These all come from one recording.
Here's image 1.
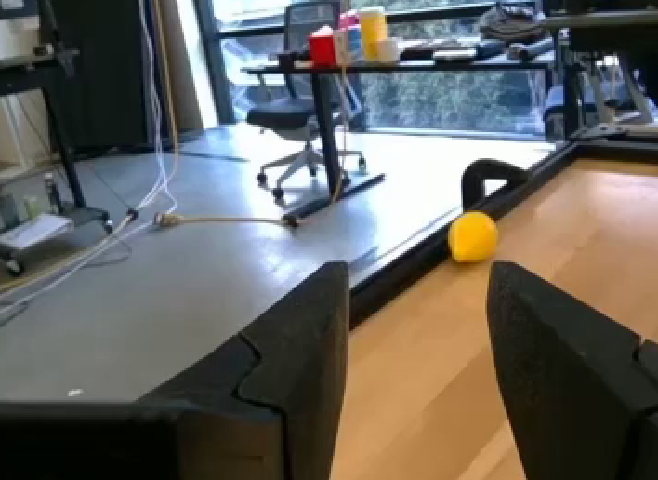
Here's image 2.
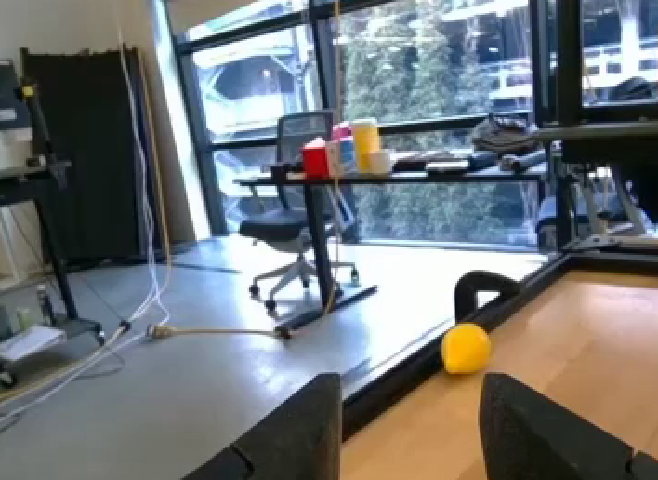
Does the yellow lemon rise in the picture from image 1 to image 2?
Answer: No
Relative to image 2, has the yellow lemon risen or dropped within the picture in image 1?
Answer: Risen
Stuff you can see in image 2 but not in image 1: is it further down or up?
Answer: Up
